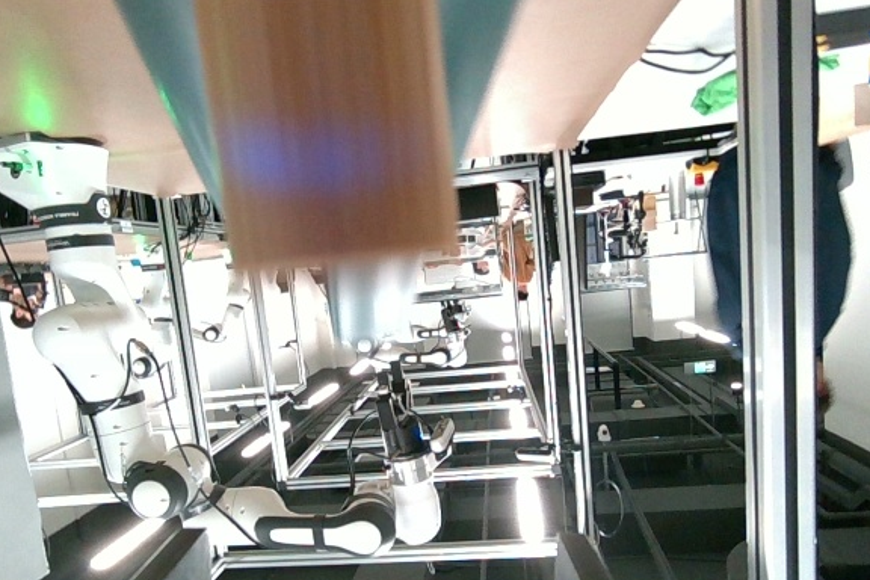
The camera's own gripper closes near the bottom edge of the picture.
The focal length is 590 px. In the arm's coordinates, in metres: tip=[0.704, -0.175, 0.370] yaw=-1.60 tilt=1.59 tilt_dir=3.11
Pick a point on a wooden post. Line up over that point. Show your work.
Wooden post: pixel (330, 111)
Going straight down, the gripper lands at: (351, 337)
Gap right in the picture: about 0.008 m (measured parallel to the ground, though from here the point appears left of the landing spot)
Gap up in the picture: about 0.049 m
Picture right, in the arm's axes = (cos(yaw), sin(yaw)) = (cos(-1.60), sin(-1.60)) = (-0.029, -1.000)
Picture up, in the arm's axes = (-sin(yaw), cos(yaw)) = (1.000, -0.029)
Move = gap right * picture right + gap up * picture up = 0.008 * (-0.029, -1.000) + 0.049 * (1.000, -0.029) = (0.049, -0.009) m
Target = tip + move = (0.704, -0.175) + (0.049, -0.009) = (0.753, -0.184) m
Length of the move = sqrt(0.049^2 + (-0.009)^2) = 0.050 m
Lined up already (within 0.02 m)? 0.050 >= 0.02, so no
